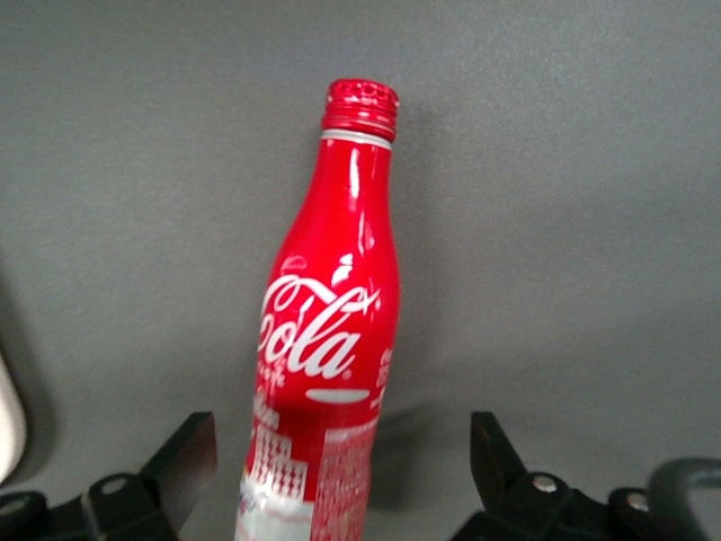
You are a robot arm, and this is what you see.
(1) Estimate, in the real 3D scene, the distance from the spot at <480, 222> to the spot at <82, 42>. [meters] No need to be exact.
Solution: 0.19 m
(2) The spot at <176, 191> is how far from the camera in meters? No need to be exact.
Solution: 0.19 m
(3) Does the spot at <178, 202> lie beyond 0.092 m of the camera? Return a boolean.
Solution: true
(4) Looking at this photo, what's the depth of the spot at <172, 95> in meters? No need to be exact.
Solution: 0.19 m
(5) how far away is the spot at <480, 222> from the camera in this shot
[meters] No need to be exact.
Solution: 0.19 m
(6) Measure the straight-line distance from the spot at <303, 61> to the spot at <178, 202>. [meters] No need to be exact.
Solution: 0.08 m
